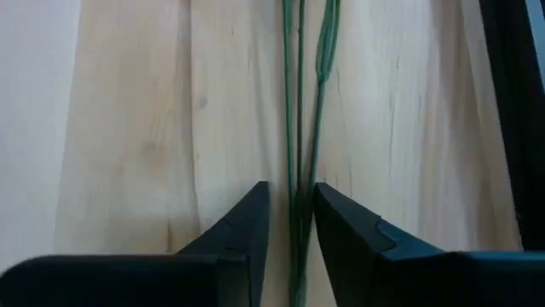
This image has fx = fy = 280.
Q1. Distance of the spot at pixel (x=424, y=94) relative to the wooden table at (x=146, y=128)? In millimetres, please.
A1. 110 mm

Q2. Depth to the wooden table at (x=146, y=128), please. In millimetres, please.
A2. 104 mm

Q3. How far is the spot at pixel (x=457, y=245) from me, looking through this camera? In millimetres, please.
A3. 102 mm

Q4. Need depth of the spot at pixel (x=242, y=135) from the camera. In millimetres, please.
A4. 105 mm

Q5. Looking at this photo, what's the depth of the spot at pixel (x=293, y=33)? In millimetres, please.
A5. 111 mm

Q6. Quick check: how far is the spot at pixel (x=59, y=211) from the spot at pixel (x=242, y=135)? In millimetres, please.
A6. 71 mm

